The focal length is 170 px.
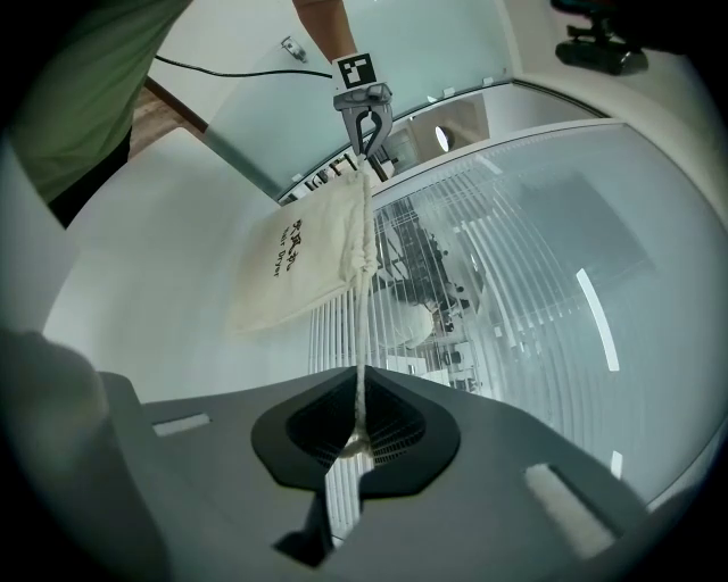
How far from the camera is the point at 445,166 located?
409 mm

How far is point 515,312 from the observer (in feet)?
0.868

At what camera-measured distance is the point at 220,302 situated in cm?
28.3

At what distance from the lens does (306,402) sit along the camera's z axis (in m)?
0.063

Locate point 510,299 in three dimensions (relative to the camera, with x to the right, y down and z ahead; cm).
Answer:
(28.3, 2.5, 27.6)

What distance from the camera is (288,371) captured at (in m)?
0.404

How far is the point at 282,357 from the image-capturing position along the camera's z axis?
0.405 metres

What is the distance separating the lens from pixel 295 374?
0.415 meters

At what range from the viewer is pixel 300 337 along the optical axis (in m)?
0.475

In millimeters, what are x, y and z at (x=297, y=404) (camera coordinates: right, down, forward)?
(-29, 50, 62)

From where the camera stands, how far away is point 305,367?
0.449m
